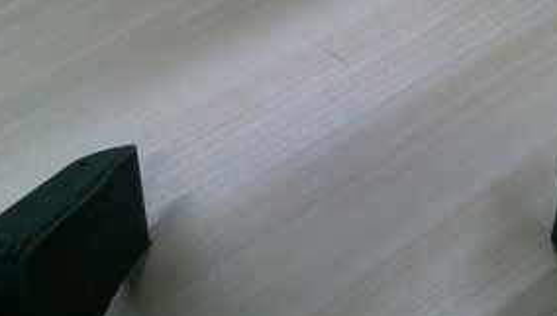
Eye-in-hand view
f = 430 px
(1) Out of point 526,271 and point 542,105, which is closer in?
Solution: Point 526,271
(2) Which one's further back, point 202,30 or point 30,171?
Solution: Point 202,30
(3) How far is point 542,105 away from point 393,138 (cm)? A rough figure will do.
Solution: 5 cm
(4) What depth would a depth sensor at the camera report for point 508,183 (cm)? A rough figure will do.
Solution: 13 cm
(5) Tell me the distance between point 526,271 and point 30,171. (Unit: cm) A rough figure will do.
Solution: 15 cm
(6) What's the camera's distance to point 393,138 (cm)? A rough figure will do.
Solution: 14 cm
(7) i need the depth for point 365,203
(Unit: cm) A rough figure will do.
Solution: 13 cm
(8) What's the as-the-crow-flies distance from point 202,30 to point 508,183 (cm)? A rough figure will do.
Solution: 12 cm
